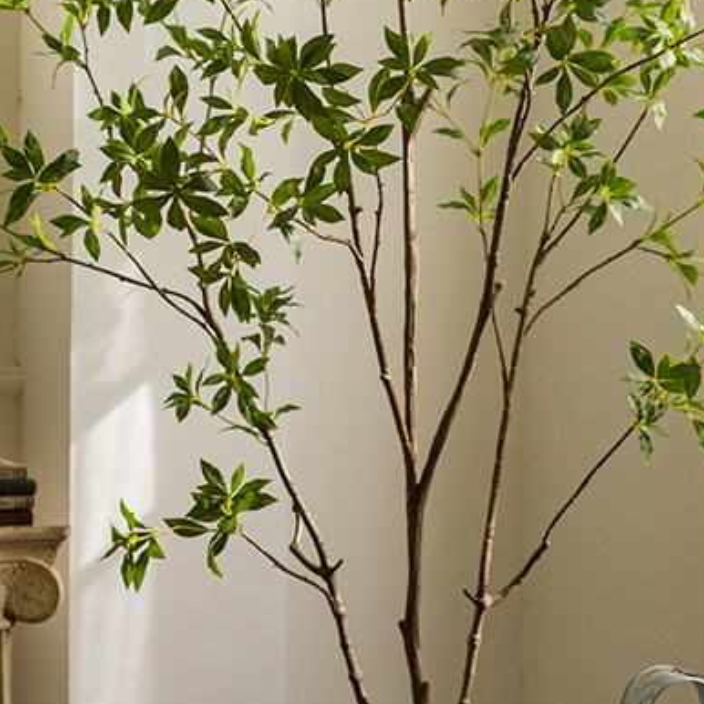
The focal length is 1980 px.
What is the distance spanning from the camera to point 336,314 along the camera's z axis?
3.90 m

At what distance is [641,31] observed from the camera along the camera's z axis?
2.76 metres

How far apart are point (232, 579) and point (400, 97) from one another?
122 centimetres

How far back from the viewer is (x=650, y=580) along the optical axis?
3889 mm

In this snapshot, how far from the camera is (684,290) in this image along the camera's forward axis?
12.3 ft

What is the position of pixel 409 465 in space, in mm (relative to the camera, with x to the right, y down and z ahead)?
(88, 175, 3035)

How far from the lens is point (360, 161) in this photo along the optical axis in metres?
2.63

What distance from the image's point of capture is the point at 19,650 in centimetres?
349

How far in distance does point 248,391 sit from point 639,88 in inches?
56.0

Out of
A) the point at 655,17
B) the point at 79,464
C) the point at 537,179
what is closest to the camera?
the point at 655,17

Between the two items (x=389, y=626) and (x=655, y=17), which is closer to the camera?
(x=655, y=17)

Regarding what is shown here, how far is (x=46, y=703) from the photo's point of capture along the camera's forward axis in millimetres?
3462

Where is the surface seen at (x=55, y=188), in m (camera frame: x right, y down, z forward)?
(-0.43, -0.24, 2.87)

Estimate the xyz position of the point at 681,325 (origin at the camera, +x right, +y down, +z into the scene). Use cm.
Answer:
(63, -5, 382)

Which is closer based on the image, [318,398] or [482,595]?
[482,595]

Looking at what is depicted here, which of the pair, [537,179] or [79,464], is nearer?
[79,464]

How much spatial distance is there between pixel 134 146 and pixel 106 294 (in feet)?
2.29

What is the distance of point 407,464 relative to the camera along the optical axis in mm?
3029

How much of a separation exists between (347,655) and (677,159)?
4.37ft

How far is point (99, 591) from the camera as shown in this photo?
3452 mm

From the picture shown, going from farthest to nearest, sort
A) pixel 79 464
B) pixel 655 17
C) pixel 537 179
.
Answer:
pixel 537 179 → pixel 79 464 → pixel 655 17

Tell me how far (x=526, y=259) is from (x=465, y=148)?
0.92 ft

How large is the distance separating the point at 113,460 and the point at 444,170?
1014mm
